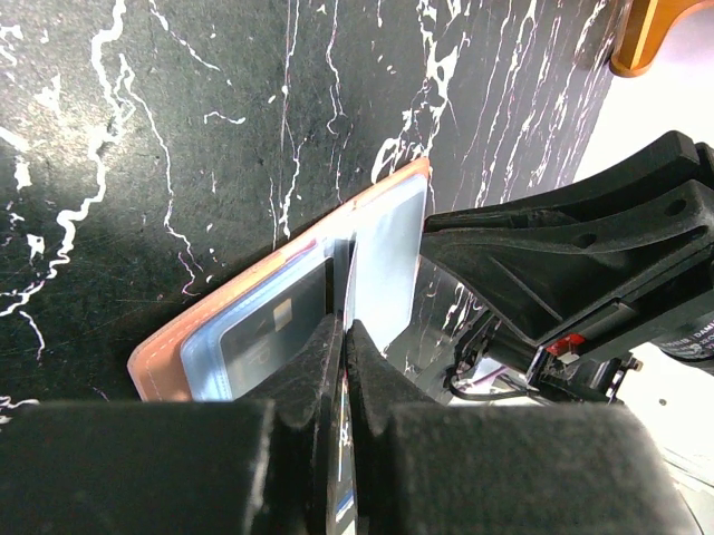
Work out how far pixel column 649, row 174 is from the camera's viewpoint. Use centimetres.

17.9 cm

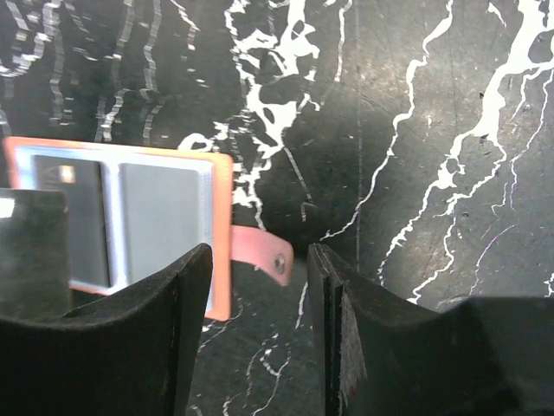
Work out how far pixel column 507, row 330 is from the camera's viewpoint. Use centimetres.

3.5 cm

